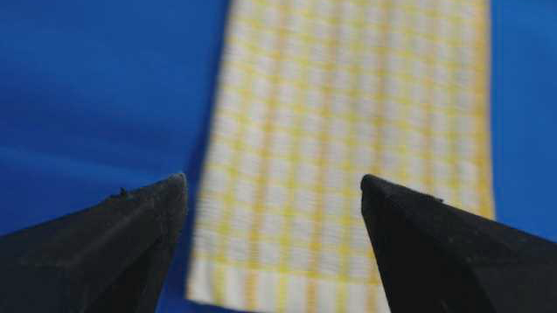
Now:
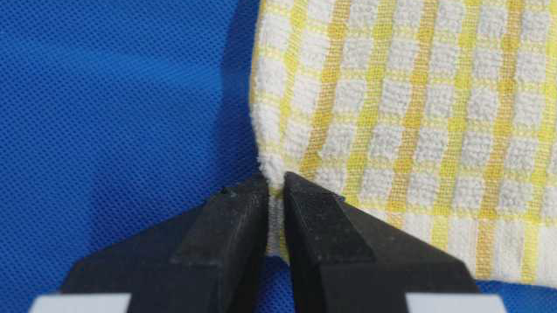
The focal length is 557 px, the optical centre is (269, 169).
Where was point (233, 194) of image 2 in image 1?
on the gripper
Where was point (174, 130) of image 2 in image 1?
hidden
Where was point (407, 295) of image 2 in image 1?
on the gripper
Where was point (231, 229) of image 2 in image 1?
on the gripper
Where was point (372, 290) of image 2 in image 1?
on the gripper
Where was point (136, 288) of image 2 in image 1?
on the gripper
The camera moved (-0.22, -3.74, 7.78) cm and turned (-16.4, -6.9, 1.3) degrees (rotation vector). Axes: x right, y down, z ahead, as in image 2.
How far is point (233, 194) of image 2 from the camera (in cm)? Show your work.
In image 1: it moves with the camera, so can't triangulate
Depth by eye ≈ 12.5 cm
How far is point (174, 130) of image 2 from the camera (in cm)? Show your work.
In image 1: hidden, so can't triangulate
Depth by eye ≈ 16.2 cm
